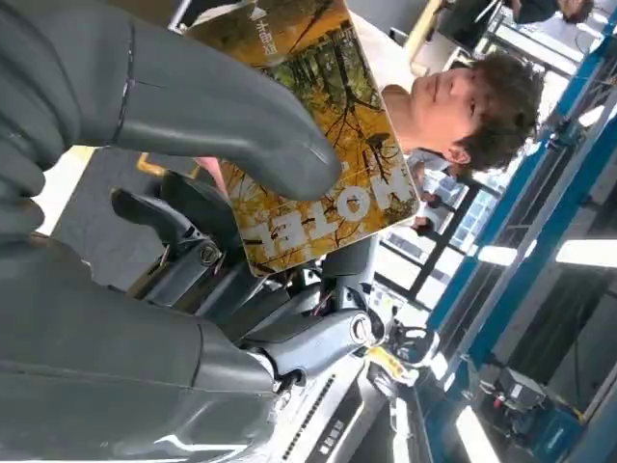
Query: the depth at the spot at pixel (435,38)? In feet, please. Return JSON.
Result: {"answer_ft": 9.3}
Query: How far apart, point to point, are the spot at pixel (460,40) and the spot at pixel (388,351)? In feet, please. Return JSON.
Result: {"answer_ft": 7.4}
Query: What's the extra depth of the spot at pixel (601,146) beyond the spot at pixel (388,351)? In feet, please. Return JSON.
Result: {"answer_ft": 4.6}
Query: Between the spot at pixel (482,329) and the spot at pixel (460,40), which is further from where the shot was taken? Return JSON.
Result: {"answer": "spot at pixel (482,329)"}
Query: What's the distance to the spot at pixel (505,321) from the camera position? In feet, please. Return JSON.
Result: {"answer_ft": 12.8}
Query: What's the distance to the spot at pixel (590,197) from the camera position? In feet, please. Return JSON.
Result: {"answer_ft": 11.8}
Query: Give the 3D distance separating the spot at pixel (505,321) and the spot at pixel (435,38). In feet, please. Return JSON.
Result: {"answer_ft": 8.7}
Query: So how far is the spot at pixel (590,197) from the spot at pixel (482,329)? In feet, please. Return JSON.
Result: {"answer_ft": 5.1}
